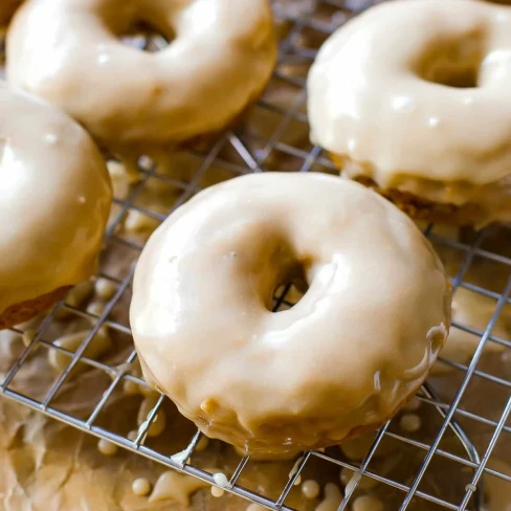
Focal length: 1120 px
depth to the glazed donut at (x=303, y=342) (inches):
11.4
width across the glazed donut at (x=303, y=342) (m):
0.084
